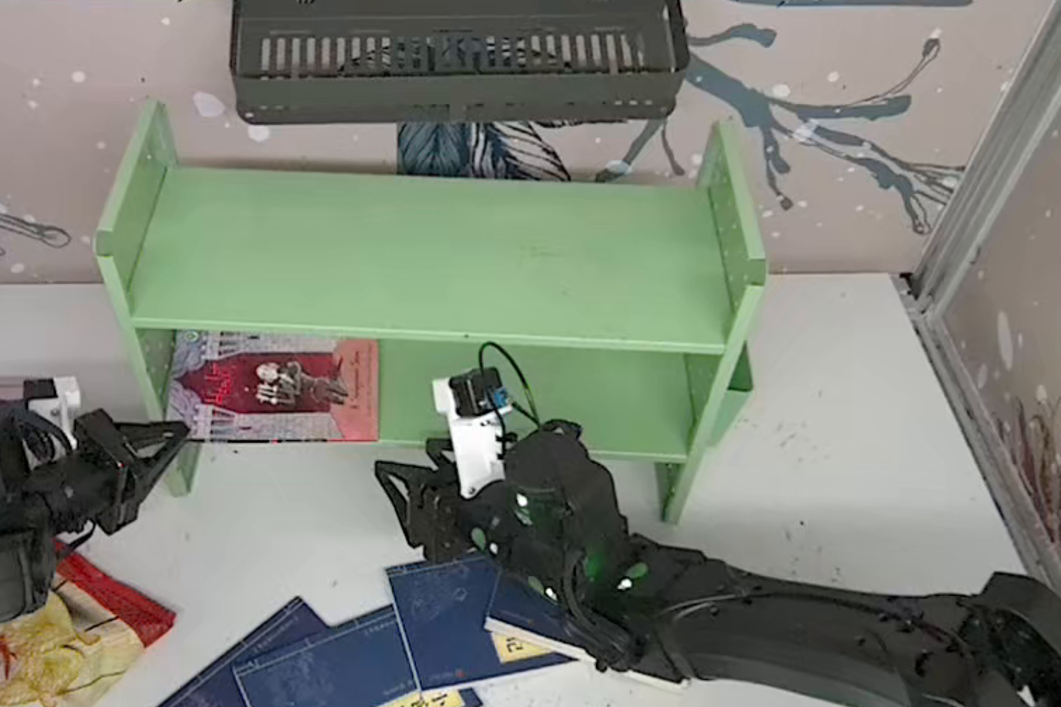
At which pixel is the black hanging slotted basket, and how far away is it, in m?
(308, 44), 0.953 m
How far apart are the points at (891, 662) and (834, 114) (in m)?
0.763
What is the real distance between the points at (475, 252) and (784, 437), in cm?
43.6
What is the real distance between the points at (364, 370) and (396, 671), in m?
0.277
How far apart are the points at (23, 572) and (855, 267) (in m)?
1.015
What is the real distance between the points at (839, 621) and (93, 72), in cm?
87.2
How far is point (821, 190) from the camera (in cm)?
117.3
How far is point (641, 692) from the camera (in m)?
0.910
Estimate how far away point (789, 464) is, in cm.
106.9
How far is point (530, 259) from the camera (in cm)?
87.8
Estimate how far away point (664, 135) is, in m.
1.122
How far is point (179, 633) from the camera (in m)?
0.944
